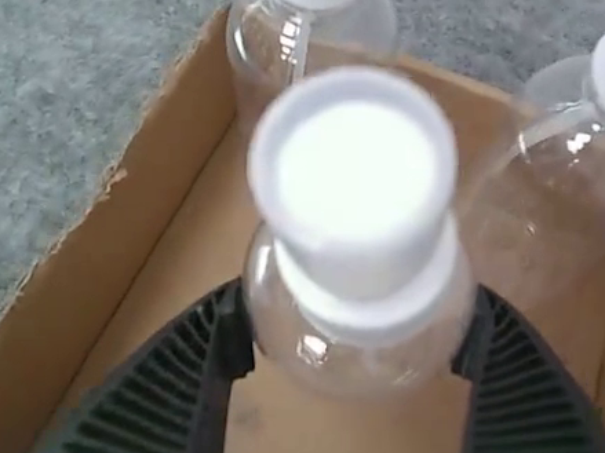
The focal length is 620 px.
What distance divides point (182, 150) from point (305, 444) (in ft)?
0.347

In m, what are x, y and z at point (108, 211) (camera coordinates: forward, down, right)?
(0.188, -0.005, -0.057)

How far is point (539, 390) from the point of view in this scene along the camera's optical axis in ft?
0.317

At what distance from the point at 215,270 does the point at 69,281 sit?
55 mm

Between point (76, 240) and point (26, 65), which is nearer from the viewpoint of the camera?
point (76, 240)

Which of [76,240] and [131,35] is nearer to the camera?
[76,240]

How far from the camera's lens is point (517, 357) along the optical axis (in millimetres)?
104

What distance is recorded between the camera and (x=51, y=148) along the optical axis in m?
0.241

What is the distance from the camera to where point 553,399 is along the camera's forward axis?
9.4 cm

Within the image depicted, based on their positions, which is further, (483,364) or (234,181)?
(234,181)

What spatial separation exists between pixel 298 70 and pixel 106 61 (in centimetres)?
13.7

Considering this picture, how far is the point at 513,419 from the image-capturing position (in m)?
0.093

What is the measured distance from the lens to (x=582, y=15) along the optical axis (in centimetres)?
27.5

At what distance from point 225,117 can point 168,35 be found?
55mm

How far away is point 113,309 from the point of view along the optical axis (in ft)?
0.725

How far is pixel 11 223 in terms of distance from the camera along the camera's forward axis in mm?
228

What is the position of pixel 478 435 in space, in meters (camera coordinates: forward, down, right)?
(0.091, 0.030, 0.026)

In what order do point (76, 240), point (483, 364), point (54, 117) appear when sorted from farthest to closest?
point (54, 117) → point (76, 240) → point (483, 364)

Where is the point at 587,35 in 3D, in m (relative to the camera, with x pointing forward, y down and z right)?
(0.271, -0.087, 0.129)

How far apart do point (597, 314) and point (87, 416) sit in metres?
0.182

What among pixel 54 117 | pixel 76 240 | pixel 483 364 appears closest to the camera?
pixel 483 364

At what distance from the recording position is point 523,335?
0.358 feet

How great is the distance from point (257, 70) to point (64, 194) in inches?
4.38
